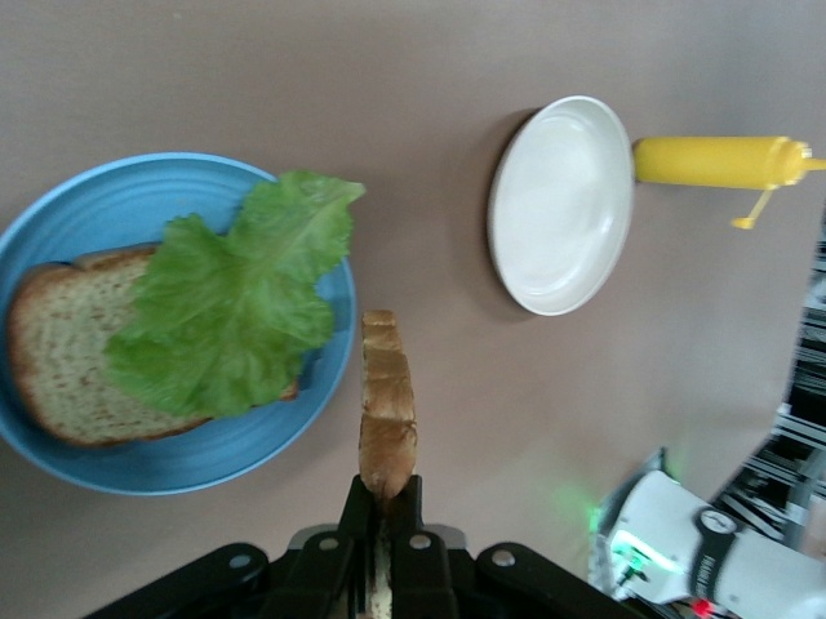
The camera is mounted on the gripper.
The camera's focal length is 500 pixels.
(1) width of the top bread slice at x=387, y=406? Reply in plain English.
Solution: The breadth of the top bread slice at x=387, y=406 is about 1.6 cm.
(2) Let me know the depth of the bottom bread slice at x=63, y=348. Reply in plain English.
Solution: Relative to the camera, the bottom bread slice at x=63, y=348 sits at a depth of 25.0 cm.
(3) distance camera the lettuce leaf
Reply in plain English.
Solution: From the viewpoint of this photo, the lettuce leaf is 28.5 cm away.
(4) From the camera's point of view, is the top bread slice at x=387, y=406 or the blue plate farther away? Reply in plain English.
Solution: Measured from the camera, the farther of the blue plate and the top bread slice at x=387, y=406 is the blue plate.
